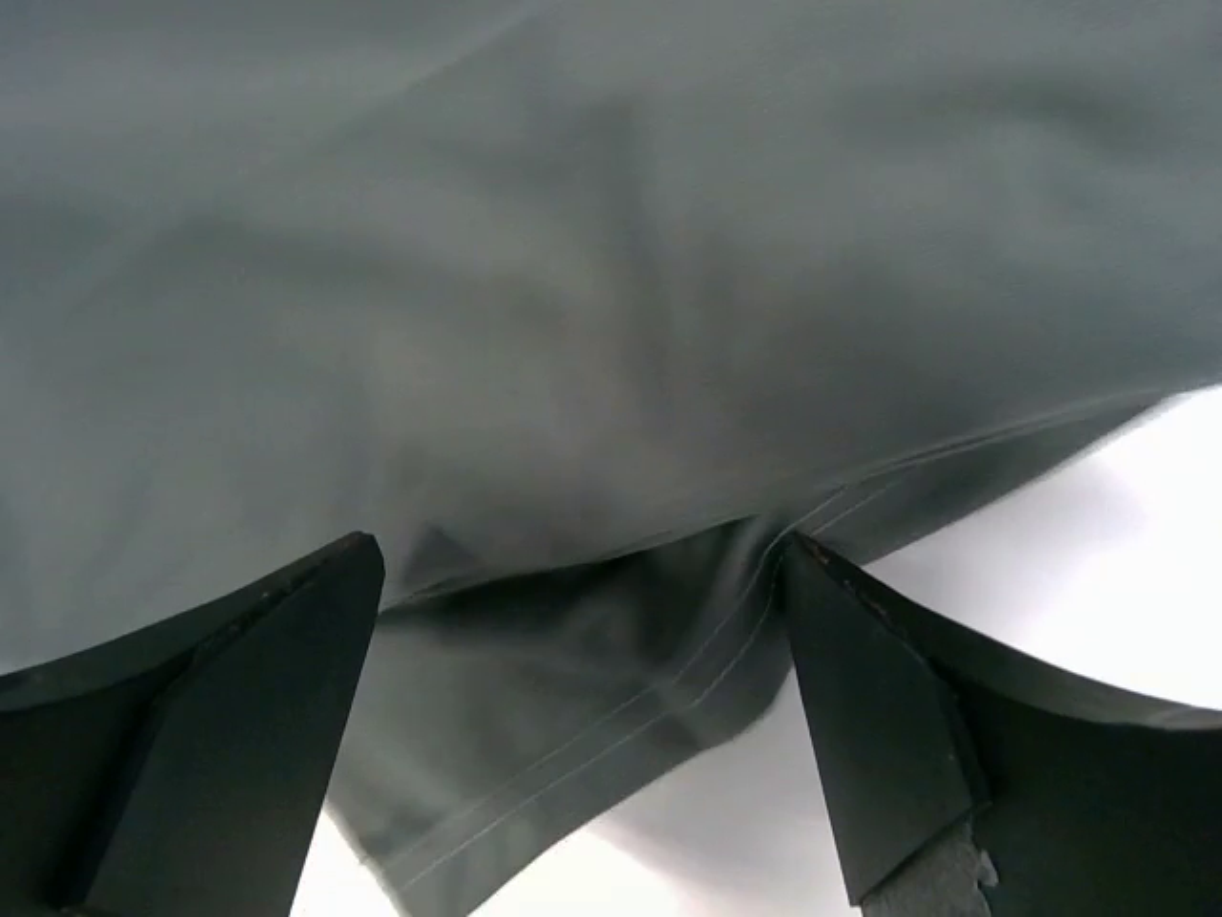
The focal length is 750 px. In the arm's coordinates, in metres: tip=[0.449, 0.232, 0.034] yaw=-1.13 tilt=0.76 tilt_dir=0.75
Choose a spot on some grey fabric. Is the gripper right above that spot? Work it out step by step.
Grey fabric: at (520, 291)
Going straight down, the gripper lands at: (600, 535)
Error right in the image ≈ -0.018 m
Error up in the image ≈ 0.051 m
Image right, in the arm's axes = (cos(yaw), sin(yaw)) = (cos(-1.13), sin(-1.13)) = (0.427, -0.904)
Image up, in the arm's axes = (-sin(yaw), cos(yaw)) = (0.904, 0.427)
Move = error right × image right + error up × image up = -0.018 × (0.427, -0.904) + 0.051 × (0.904, 0.427) = (0.038, 0.038) m
Goal = tip + move = (0.449, 0.232) + (0.038, 0.038) = (0.487, 0.270) m
Distance to move = √(0.038² + 0.038²) = 0.054 m
Lined up (within 0.02 m)? 0.054 ≥ 0.02, so no
